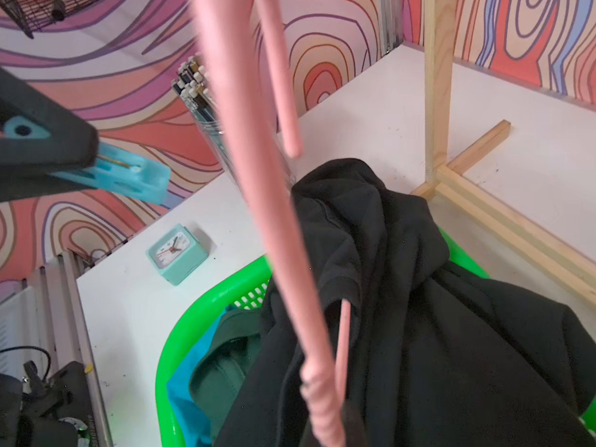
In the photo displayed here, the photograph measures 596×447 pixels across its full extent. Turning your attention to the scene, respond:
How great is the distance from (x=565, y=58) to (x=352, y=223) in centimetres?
46.7

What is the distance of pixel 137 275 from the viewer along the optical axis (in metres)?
0.491

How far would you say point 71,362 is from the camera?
1.388 ft

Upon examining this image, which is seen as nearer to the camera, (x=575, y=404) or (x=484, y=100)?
(x=575, y=404)

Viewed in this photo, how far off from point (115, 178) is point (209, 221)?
14.39 inches

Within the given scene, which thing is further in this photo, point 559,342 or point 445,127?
point 445,127

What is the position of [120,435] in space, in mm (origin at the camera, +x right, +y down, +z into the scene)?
(-187, 214, 357)

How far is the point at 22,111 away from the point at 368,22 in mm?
663

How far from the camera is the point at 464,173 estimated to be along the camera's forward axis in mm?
410

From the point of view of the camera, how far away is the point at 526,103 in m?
0.447

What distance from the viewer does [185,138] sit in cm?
58.3

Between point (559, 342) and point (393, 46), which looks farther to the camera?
point (393, 46)

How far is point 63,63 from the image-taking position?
0.457 m

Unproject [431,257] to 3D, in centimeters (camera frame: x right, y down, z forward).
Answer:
(10.0, 2.3, 22.2)

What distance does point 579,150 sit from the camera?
1.221 ft

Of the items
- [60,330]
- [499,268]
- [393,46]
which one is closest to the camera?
[499,268]

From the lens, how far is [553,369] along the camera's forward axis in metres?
0.162

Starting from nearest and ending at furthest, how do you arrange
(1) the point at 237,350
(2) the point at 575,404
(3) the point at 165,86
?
(2) the point at 575,404 → (1) the point at 237,350 → (3) the point at 165,86

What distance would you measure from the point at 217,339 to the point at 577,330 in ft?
0.792

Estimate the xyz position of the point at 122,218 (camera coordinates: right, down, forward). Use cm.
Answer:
(-29.8, -0.7, 59.5)

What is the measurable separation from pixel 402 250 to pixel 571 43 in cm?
45.6

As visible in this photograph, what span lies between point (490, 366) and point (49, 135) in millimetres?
230

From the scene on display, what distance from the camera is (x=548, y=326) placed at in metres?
0.171
